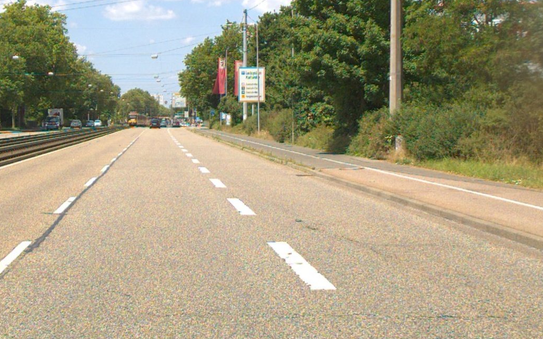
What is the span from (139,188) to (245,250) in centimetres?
875

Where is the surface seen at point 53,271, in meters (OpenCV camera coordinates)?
(-2.20, 0.99, 8.50)

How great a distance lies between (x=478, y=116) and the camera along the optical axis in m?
24.4

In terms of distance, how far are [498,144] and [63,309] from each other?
18.6 metres

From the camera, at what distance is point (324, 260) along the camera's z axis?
30.9 ft

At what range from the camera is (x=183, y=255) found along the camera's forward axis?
31.9ft

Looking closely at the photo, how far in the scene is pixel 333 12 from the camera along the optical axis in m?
35.1

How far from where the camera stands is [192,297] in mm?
7434

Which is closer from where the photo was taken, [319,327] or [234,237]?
[319,327]

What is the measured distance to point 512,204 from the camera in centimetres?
1499

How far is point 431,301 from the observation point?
7.53 metres

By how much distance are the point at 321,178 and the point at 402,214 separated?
29.5ft

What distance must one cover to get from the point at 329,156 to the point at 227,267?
78.3 feet

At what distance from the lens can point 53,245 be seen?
1016 centimetres

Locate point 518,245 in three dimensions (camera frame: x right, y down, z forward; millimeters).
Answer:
(3071, 898, 11062)

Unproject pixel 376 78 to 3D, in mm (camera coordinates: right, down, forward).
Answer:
(4165, -3476, 34254)

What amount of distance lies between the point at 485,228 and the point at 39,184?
35.5ft

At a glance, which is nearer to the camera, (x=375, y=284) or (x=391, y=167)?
(x=375, y=284)

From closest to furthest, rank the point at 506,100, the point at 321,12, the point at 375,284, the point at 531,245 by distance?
1. the point at 375,284
2. the point at 531,245
3. the point at 506,100
4. the point at 321,12

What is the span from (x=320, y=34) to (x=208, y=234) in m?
24.0

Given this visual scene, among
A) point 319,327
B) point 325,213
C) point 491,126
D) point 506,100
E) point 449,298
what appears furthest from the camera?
point 506,100

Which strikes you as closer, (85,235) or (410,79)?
(85,235)

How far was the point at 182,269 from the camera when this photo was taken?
8784mm
